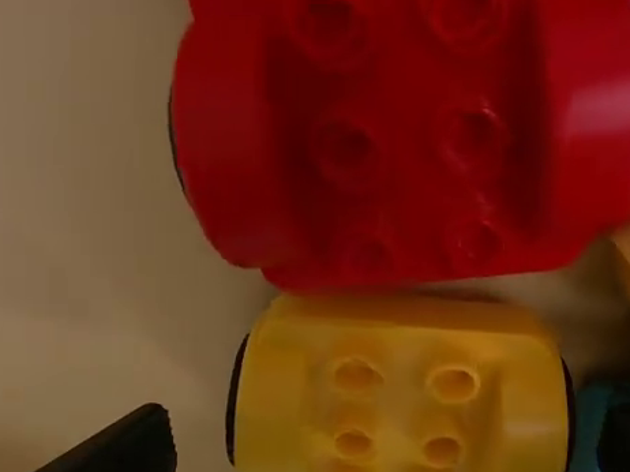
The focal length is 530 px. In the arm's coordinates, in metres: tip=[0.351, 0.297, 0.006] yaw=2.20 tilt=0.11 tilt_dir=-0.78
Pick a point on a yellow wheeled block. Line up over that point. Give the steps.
Yellow wheeled block: pixel (398, 404)
Where the gripper would land: (388, 431)
Gap right in the image ≈ 0.002 m
Gap up in the image ≈ 0.008 m
Image right, in the arm's axes = (cos(yaw), sin(yaw)) = (cos(2.20), sin(2.20)) = (-0.589, 0.808)
Image up, in the arm's axes = (-sin(yaw), cos(yaw)) = (-0.808, -0.589)
Move = gap right * image right + gap up * image up = 0.002 * (-0.589, 0.808) + 0.008 * (-0.808, -0.589) = (-0.008, -0.003) m
New position = tip + move = (0.351, 0.297) + (-0.008, -0.003) = (0.343, 0.294) m
Distance to move = sqrt((-0.008)^2 + (-0.003)^2) = 0.009 m
Lined up before moving (within 0.02 m)? 0.009 < 0.02, so yes
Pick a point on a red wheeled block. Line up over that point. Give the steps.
Red wheeled block: pixel (407, 131)
Where the gripper would land: (388, 431)
Gap right in the image ≈ 0.003 m
Gap up in the image ≈ 0.055 m
Image right, in the arm's axes = (cos(yaw), sin(yaw)) = (cos(2.20), sin(2.20)) = (-0.589, 0.808)
Image up, in the arm's axes = (-sin(yaw), cos(yaw)) = (-0.808, -0.589)
Move = gap right * image right + gap up * image up = 0.003 * (-0.589, 0.808) + 0.055 * (-0.808, -0.589) = (-0.046, -0.030) m
New position = tip + move = (0.351, 0.297) + (-0.046, -0.030) = (0.305, 0.267) m
Distance to move = sqrt((-0.046)^2 + (-0.030)^2) = 0.055 m
Lined up before moving (within 0.02 m)? 0.055 >= 0.02, so no
